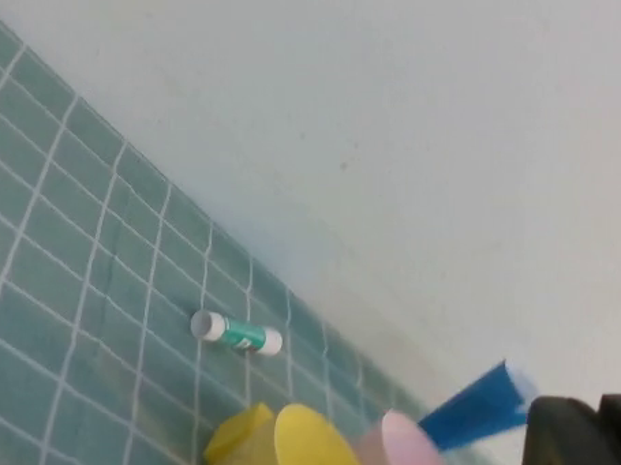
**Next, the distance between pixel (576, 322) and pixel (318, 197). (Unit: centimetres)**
27.7

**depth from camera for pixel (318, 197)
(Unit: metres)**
0.658

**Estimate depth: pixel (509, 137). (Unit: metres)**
0.640

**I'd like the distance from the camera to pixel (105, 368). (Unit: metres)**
0.446

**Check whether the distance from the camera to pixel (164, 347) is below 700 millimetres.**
Yes

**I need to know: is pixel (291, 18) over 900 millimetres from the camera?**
No

